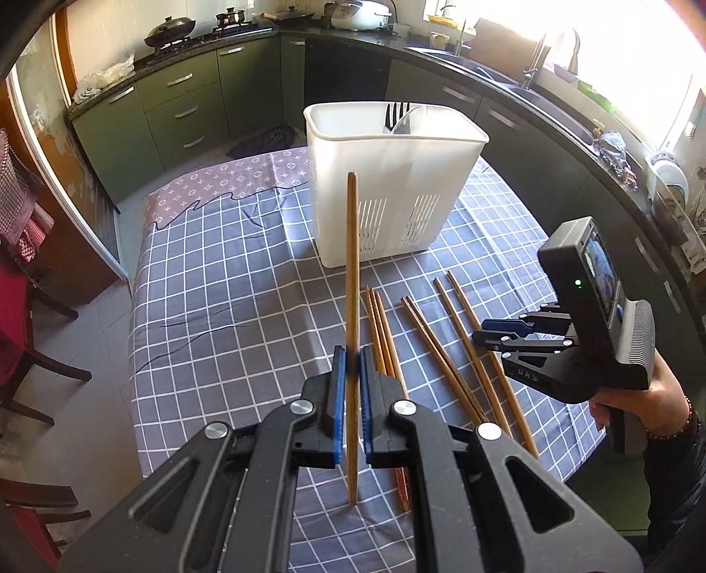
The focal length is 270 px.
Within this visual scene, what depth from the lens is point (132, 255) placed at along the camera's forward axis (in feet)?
3.574

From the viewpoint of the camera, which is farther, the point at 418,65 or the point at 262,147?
the point at 262,147

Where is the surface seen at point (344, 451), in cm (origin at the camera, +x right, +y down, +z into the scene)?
(-0.5, 13.7, 20.1)

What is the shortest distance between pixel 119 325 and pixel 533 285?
144.7 centimetres

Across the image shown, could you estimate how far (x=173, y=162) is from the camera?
129.3 cm

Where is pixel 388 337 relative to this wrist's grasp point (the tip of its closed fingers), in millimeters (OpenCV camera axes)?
(36, 11, 123)

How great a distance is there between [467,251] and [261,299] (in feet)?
0.827

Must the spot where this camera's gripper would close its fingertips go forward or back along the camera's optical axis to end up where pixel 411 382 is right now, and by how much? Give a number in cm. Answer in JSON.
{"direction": "forward", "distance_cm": 10.6}

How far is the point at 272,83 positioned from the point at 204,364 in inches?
70.53

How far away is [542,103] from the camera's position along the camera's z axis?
2.324 ft

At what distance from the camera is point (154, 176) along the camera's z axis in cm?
125.3

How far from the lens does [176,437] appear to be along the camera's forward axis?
186 mm

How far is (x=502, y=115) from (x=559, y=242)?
2.548 ft

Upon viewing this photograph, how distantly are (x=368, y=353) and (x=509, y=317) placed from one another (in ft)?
0.798

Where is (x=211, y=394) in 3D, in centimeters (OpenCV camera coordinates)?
(-12.9, 9.7, 21.3)

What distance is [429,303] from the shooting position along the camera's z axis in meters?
0.279

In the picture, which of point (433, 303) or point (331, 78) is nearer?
point (433, 303)

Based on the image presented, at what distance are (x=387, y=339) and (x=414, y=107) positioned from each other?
218 mm

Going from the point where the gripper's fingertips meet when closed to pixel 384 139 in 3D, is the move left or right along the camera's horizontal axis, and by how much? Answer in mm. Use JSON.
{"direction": "right", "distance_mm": 22}

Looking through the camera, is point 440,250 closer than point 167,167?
Yes

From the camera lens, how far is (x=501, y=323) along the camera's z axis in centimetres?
24.0

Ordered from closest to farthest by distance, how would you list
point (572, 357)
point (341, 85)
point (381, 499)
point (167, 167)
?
point (572, 357) < point (381, 499) < point (341, 85) < point (167, 167)

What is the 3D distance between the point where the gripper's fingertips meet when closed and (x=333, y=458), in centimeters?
6.5

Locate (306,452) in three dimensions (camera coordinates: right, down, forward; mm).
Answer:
(-13, 46, 66)

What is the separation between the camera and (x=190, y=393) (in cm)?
21.0

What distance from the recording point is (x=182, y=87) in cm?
94.7

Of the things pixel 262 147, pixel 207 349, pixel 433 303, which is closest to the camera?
pixel 207 349
